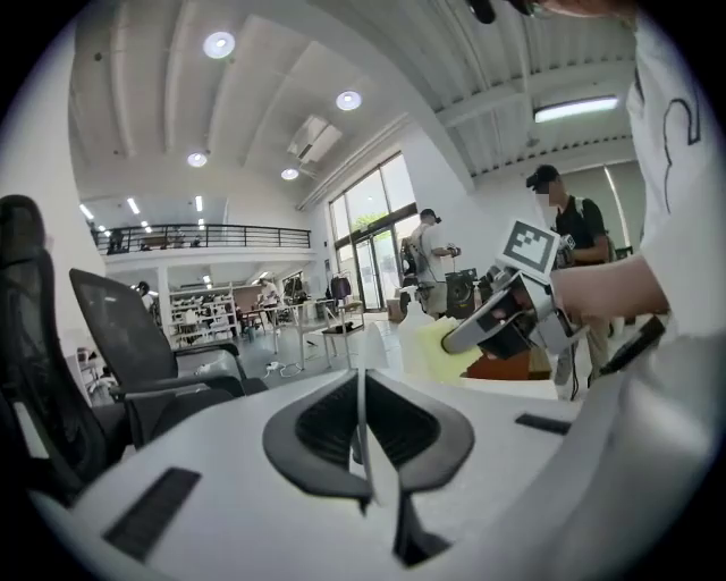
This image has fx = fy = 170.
| lens-to-surface at (x=259, y=211) distance | 515 centimeters |
| camera-to-surface at (x=404, y=333) distance | 41 centimeters |
| estimated depth of the surface at (x=488, y=216) | 260 centimeters |
